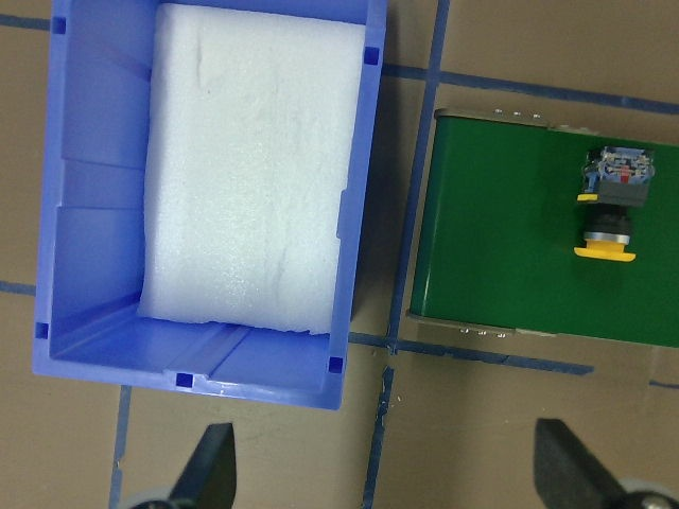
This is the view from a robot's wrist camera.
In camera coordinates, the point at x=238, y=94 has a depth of 0.400 meters.
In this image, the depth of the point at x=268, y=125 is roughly 0.401 meters.
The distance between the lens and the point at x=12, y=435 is 0.466 meters.
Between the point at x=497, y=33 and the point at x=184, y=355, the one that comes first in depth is the point at x=184, y=355.
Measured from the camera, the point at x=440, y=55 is 0.421 meters away.
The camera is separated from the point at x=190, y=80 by 0.400 meters.
